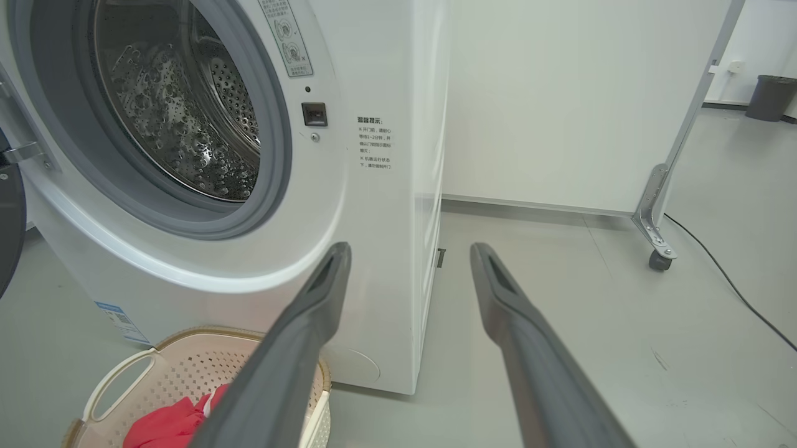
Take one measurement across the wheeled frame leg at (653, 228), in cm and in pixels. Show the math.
Actual size: about 23.3 cm
Opposite edges: (649, 179), (657, 269)
Size in the image = sqrt((657 - 649)^2 + (269 - 179)^2) = 90 px
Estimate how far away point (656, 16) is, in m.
0.578
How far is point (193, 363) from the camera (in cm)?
45.5
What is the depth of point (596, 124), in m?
0.723
